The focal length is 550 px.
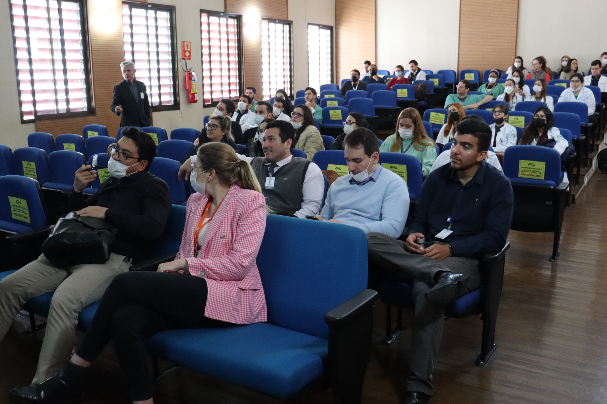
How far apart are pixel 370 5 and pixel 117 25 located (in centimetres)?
717

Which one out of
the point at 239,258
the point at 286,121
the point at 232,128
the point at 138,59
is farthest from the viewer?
the point at 138,59

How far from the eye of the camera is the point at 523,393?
245 centimetres

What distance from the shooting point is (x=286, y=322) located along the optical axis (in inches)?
88.3

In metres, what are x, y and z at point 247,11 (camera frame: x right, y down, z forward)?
(-1.17, -3.97, 11.47)

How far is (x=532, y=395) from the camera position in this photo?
2427 millimetres

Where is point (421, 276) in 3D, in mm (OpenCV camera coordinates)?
(528, 335, 2463)

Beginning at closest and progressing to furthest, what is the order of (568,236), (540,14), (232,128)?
(568,236) < (232,128) < (540,14)

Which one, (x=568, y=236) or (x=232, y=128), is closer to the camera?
(x=568, y=236)

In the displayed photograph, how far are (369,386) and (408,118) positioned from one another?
2.49 metres

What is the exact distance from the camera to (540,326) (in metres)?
3.12

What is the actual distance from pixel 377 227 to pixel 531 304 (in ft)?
4.34

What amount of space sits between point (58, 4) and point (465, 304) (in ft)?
25.6

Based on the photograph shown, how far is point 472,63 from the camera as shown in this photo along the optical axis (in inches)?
503

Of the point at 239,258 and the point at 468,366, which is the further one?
the point at 468,366

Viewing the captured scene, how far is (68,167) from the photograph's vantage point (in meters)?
4.47

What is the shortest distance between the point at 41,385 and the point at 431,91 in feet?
33.2

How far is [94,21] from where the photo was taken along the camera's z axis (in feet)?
28.1

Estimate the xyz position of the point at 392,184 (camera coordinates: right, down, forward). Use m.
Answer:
(0.47, -0.09, 2.91)

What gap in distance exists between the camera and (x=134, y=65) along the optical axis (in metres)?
9.02

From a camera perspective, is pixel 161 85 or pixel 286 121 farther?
pixel 161 85

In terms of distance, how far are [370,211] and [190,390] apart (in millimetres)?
1265

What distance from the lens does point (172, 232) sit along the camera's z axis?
2708 mm
